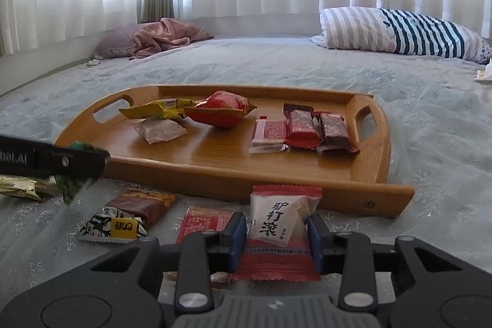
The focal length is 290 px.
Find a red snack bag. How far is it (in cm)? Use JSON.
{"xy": [224, 110], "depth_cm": 28.7}
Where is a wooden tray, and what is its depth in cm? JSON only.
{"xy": [214, 173], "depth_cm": 20.2}
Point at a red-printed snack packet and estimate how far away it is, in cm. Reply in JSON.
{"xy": [277, 249], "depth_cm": 12.7}
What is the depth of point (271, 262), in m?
0.122
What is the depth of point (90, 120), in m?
0.309
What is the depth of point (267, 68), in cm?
67.6
